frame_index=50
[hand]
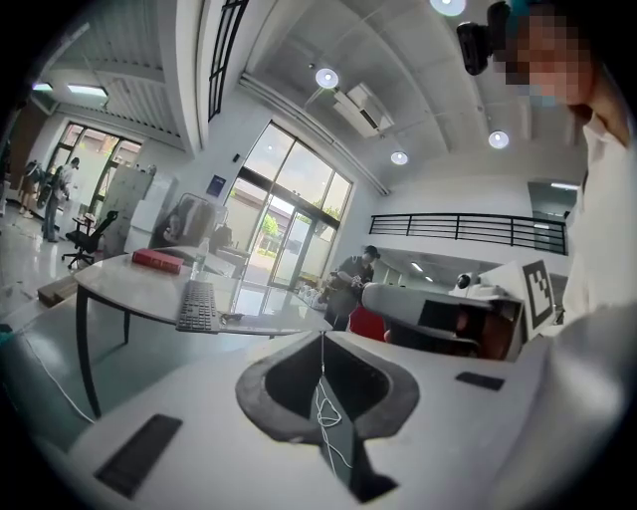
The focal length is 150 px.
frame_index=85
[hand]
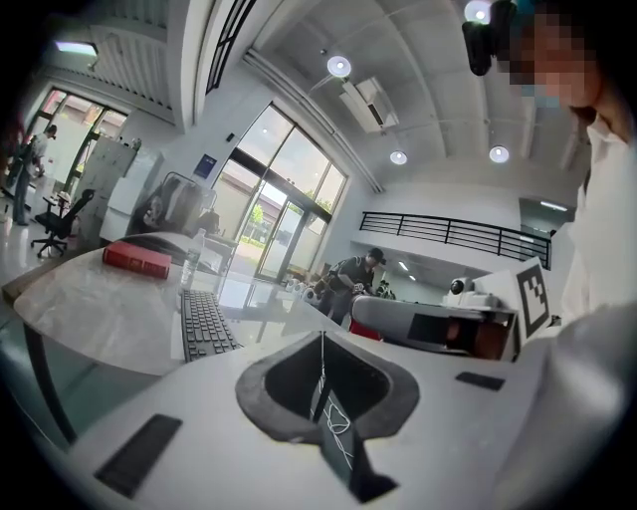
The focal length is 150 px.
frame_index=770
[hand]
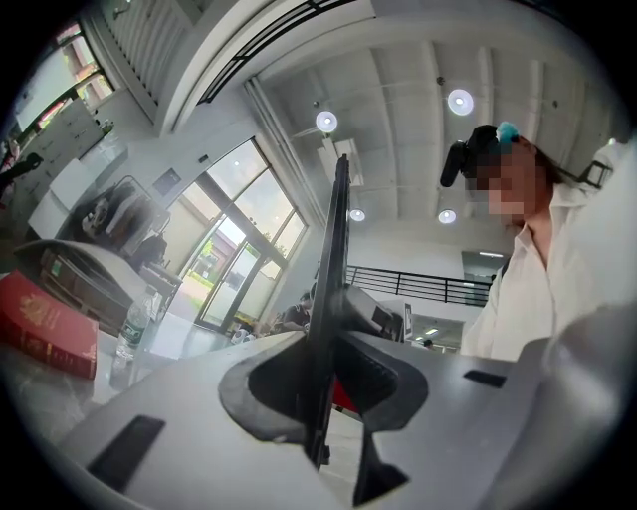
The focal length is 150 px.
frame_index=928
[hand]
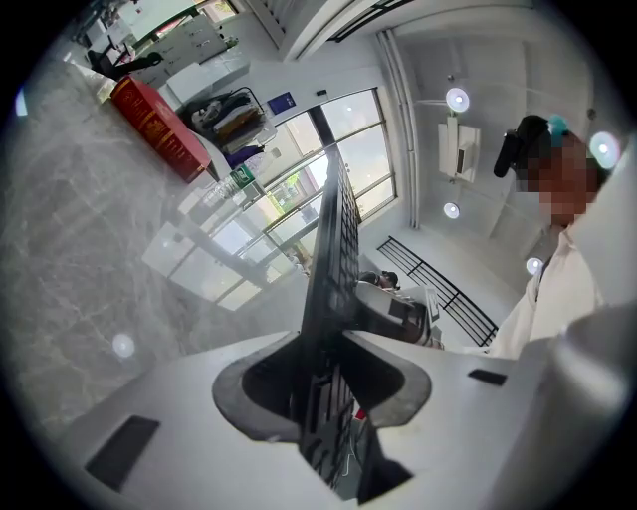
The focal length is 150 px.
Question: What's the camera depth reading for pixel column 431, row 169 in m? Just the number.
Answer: 3.98

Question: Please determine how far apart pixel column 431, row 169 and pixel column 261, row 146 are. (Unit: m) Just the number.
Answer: 5.28

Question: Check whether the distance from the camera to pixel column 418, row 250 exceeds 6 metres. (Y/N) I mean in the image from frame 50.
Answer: N

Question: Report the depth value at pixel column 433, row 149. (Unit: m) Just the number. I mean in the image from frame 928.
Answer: 3.43

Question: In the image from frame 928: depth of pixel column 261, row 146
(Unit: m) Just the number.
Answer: 2.08

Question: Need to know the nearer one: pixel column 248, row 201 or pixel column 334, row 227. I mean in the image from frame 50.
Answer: pixel column 248, row 201

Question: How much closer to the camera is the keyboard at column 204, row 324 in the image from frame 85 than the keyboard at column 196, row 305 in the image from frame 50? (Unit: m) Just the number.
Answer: 0.11

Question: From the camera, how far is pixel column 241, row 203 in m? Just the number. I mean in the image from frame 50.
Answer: 3.51

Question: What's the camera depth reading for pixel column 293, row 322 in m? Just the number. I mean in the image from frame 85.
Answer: 0.64

